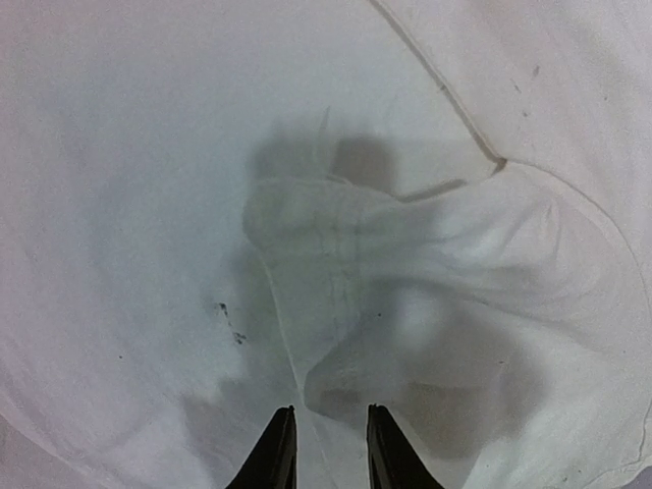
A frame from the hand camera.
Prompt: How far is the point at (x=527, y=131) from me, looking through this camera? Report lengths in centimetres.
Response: I'd say 8 centimetres.

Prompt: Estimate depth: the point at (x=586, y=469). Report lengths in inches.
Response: It's 5 inches away.

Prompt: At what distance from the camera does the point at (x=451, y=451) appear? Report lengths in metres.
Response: Looks like 0.12 metres.

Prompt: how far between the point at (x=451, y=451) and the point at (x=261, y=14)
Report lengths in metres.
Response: About 0.16 metres.

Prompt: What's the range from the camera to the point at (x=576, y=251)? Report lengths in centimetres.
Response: 9 centimetres, roughly.

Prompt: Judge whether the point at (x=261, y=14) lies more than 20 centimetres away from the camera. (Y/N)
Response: N

